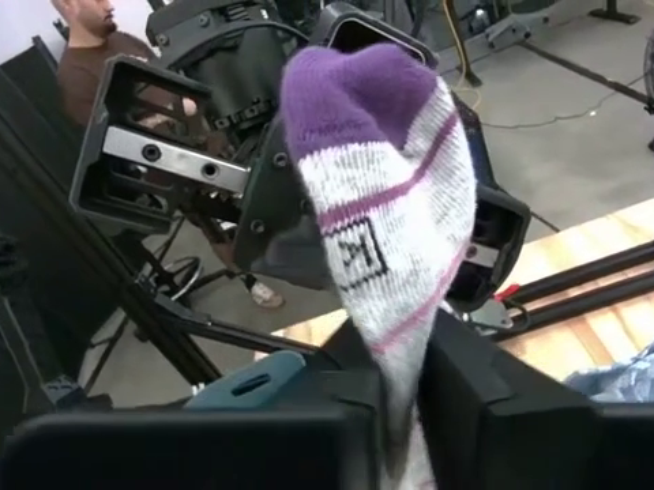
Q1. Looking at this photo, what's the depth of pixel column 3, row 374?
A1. Close to 7.0 feet.

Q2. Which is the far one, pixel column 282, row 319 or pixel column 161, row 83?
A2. Pixel column 282, row 319, I'd say.

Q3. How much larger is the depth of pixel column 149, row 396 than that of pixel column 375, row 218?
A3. That's about 7.1 feet.

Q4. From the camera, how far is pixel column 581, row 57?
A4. Its depth is about 10.7 feet.

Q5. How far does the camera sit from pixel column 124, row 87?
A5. It's about 0.5 feet away.

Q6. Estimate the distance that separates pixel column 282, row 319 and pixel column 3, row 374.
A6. The distance is about 4.2 feet.

